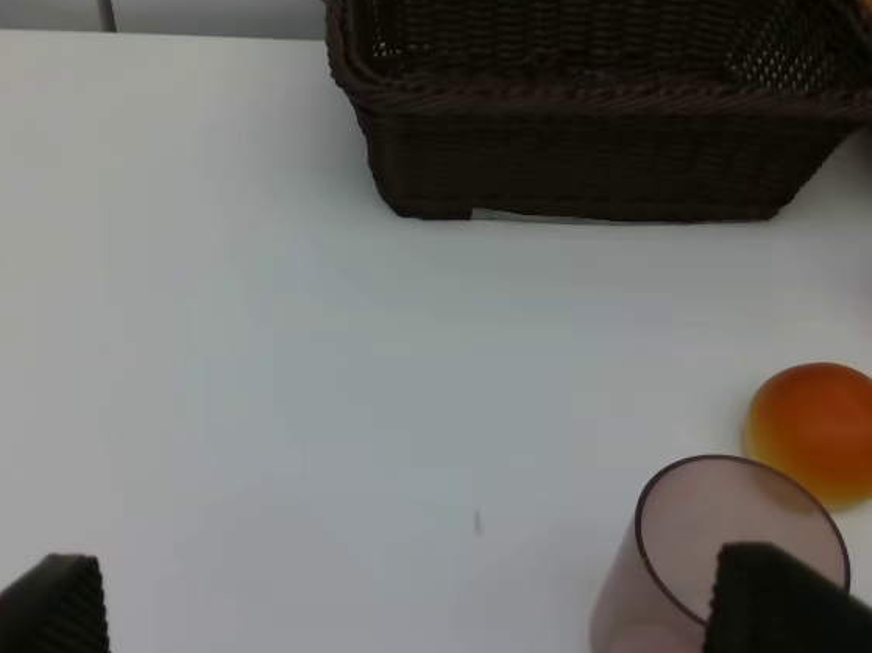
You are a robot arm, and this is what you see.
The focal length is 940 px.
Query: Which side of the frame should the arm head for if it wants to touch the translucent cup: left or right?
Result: right
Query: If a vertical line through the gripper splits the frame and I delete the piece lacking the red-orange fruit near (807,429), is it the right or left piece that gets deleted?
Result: left
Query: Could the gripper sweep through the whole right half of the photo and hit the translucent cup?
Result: yes
